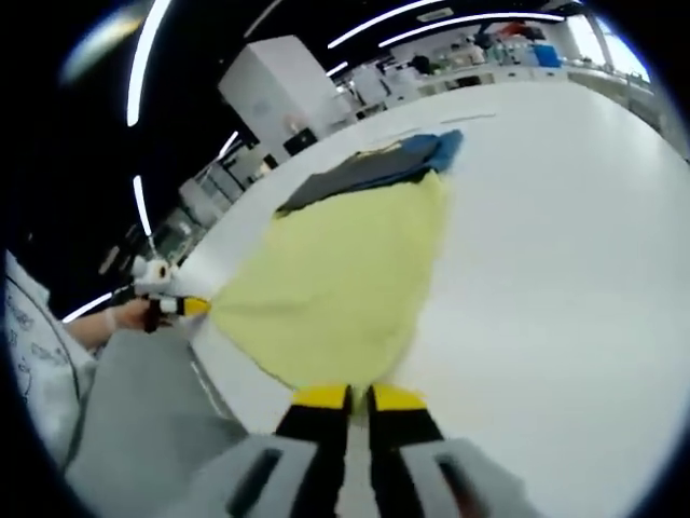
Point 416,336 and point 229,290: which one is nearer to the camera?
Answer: Point 416,336 is nearer.
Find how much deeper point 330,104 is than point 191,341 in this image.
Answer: 181.0cm.
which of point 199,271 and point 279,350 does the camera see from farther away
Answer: Point 199,271 is deeper.
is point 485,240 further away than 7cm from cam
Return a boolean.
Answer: true
